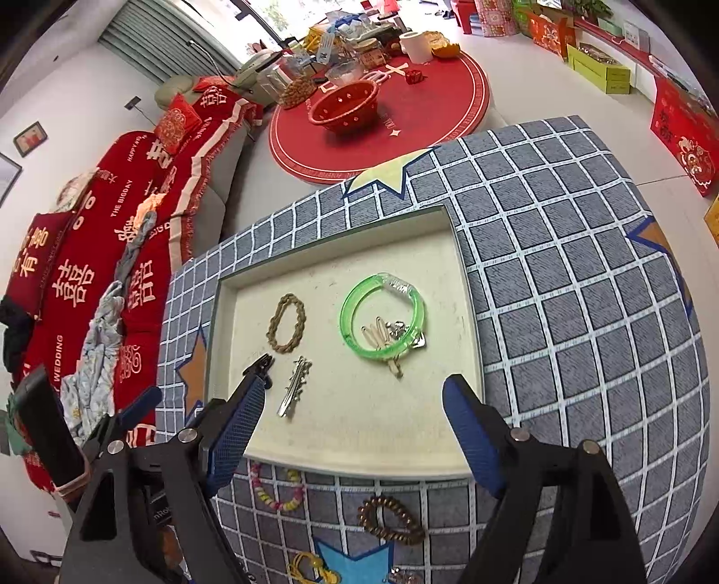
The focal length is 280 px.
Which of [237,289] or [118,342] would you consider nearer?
[237,289]

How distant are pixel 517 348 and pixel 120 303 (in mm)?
1309

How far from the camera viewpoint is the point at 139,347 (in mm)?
769

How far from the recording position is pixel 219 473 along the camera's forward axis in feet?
0.220

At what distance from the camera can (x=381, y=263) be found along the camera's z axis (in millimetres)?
260

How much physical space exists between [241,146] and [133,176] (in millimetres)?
802

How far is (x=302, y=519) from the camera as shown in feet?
0.702

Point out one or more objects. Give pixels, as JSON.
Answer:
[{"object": "bangle", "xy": [382, 324]}, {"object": "brown coiled band", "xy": [391, 521]}, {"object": "pastel bead bracelet", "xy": [274, 490]}]

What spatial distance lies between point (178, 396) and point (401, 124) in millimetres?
669

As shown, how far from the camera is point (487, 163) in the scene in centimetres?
23.9

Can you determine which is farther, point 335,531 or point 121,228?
point 121,228

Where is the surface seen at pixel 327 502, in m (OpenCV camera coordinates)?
(-0.023, 0.182, 0.210)

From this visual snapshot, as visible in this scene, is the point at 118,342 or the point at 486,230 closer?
the point at 486,230

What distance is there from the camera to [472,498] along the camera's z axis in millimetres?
159

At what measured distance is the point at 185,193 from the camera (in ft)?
3.453

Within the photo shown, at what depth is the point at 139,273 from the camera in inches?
35.17

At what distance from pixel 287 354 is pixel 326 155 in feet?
1.603

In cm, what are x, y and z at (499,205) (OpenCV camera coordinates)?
(13.9, -9.5, 22.1)
